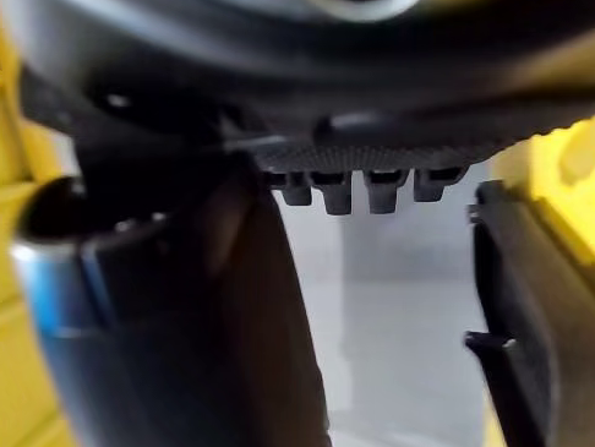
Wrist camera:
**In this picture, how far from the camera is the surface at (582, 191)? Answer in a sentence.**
Along the camera's viewing axis, the surface at (582, 191) is 0.186 m out.

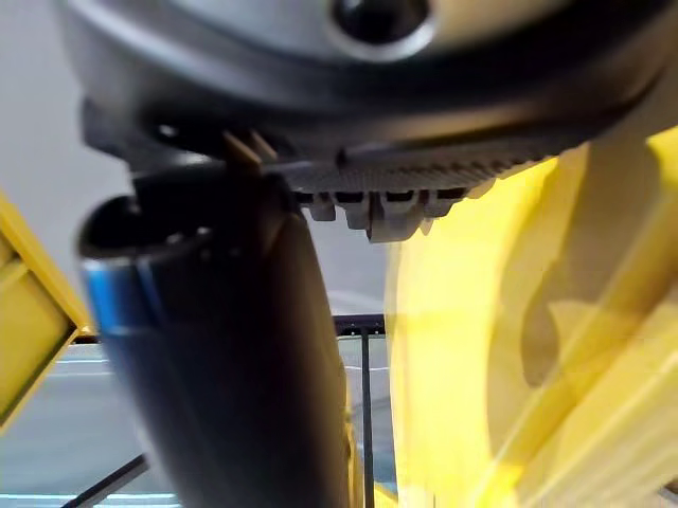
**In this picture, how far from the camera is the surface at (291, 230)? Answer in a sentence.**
Along the camera's viewing axis, the surface at (291, 230) is 0.063 m out.

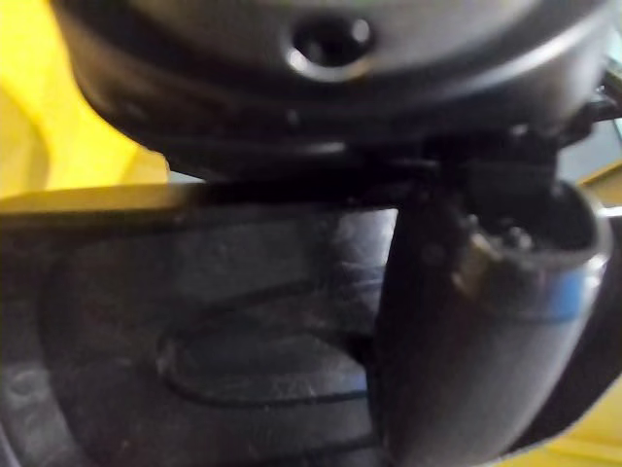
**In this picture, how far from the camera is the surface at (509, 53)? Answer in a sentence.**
Along the camera's viewing axis, the surface at (509, 53) is 0.042 m out.

